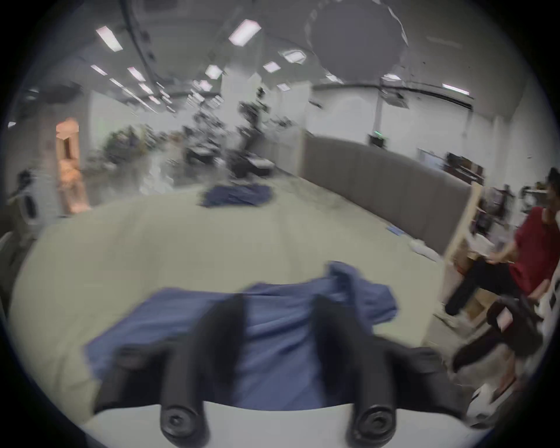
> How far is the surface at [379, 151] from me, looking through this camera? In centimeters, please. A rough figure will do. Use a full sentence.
Looking through the camera, the surface at [379, 151] is about 74 cm away.
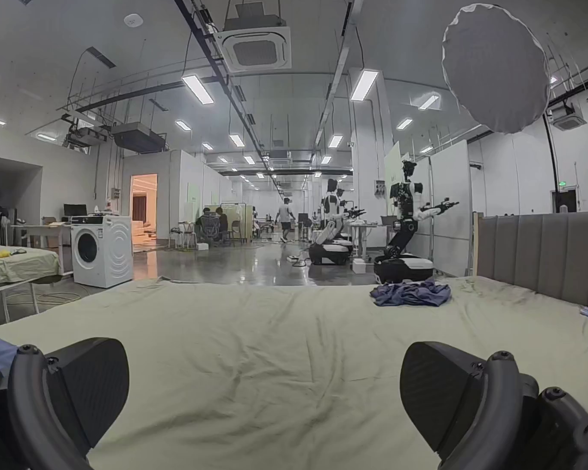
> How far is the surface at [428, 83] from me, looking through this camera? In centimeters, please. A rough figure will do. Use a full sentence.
Looking through the camera, the surface at [428, 83] is about 624 cm away.
